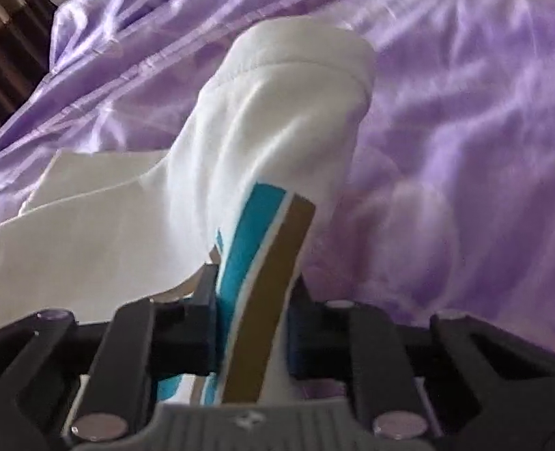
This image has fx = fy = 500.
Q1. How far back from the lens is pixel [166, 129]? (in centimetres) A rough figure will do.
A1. 38

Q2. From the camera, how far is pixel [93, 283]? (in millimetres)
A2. 199

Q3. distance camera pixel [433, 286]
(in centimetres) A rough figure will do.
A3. 21

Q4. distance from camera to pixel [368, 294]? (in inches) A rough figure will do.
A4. 9

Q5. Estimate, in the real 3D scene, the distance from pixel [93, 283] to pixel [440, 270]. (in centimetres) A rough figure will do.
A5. 15

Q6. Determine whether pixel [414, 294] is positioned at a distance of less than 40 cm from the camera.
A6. yes

